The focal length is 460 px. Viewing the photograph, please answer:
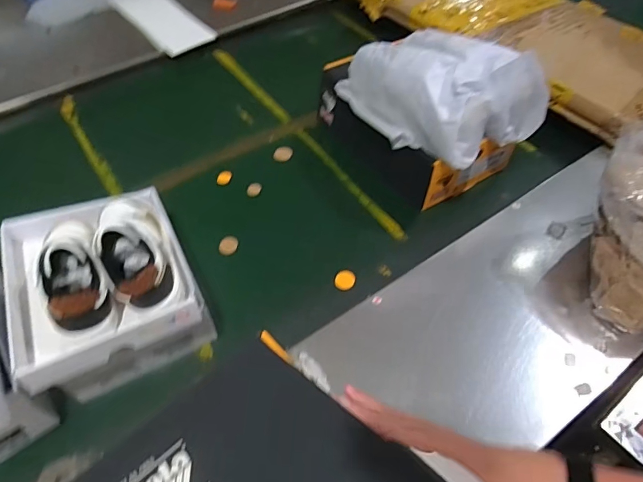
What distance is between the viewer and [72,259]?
53.5 centimetres

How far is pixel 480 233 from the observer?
2.294ft

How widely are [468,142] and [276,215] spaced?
32.7 cm

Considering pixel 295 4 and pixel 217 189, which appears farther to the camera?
pixel 295 4

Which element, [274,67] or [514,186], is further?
[274,67]

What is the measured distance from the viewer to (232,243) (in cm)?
73.0

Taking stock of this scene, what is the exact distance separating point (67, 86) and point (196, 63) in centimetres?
27.1

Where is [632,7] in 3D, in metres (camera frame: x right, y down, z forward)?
(0.726, -0.545, 1.062)

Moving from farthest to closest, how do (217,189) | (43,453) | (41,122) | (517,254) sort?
(41,122)
(217,189)
(517,254)
(43,453)

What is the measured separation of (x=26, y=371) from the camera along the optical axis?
1.546 feet

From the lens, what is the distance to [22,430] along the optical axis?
533 mm

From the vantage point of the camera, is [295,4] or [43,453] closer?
[43,453]

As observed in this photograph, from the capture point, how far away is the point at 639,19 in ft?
3.37

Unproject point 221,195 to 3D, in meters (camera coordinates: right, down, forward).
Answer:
(-0.172, -0.078, 0.795)

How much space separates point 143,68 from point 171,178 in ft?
1.14

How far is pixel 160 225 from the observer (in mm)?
610

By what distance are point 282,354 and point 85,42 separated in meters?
0.93

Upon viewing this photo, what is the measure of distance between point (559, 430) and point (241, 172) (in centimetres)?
61.8

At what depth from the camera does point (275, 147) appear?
856 millimetres

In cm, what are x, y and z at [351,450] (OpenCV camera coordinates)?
(2.2, 15.3, 33.5)

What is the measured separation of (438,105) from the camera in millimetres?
642

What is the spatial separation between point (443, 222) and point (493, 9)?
566 millimetres

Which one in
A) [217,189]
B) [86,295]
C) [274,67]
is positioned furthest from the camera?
[274,67]
